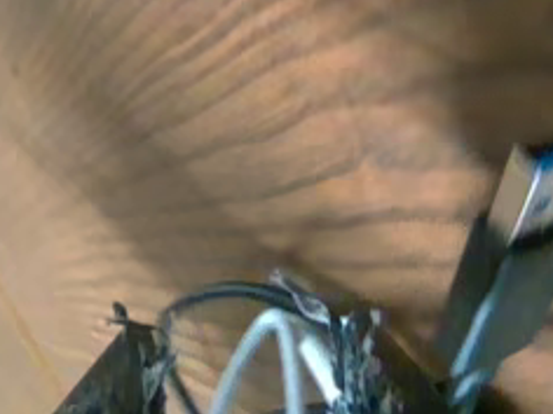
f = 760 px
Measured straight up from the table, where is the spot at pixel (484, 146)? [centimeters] 0.0 cm.
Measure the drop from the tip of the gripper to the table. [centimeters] 4.4 cm.
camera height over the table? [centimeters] 7.1 cm.
